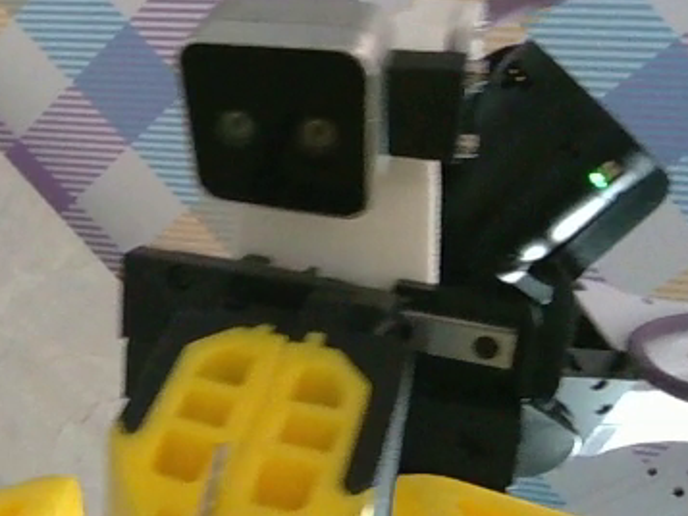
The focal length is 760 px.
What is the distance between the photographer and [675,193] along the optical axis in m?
0.719

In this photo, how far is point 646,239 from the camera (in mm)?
734

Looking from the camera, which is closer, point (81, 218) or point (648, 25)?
point (648, 25)

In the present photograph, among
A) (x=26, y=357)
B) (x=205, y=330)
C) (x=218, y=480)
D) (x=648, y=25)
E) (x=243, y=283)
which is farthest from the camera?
(x=648, y=25)

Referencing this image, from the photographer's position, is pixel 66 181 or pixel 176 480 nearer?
pixel 176 480

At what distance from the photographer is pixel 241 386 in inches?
5.91

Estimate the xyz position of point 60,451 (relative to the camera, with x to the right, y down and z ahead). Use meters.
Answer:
(-0.198, 0.136, 0.512)

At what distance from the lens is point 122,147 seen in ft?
2.476

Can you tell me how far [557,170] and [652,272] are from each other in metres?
0.552

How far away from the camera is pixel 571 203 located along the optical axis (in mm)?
238

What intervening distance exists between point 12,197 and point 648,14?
0.578m

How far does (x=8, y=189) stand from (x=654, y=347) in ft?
1.808

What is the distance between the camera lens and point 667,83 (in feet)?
2.262

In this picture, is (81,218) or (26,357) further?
(81,218)

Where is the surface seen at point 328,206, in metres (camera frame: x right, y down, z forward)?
(-0.004, -0.011, 0.167)

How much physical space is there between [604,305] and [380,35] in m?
0.231

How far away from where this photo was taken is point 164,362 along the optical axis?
0.495 feet

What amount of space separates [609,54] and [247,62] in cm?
60.6

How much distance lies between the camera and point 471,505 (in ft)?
0.278

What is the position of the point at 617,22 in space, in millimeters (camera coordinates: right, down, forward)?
(231, -202, 676)

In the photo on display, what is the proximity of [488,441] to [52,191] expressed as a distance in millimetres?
692

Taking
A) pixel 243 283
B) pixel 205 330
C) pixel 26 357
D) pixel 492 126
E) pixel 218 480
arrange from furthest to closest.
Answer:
pixel 26 357 > pixel 492 126 > pixel 243 283 > pixel 205 330 > pixel 218 480

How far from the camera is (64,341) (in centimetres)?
59.1
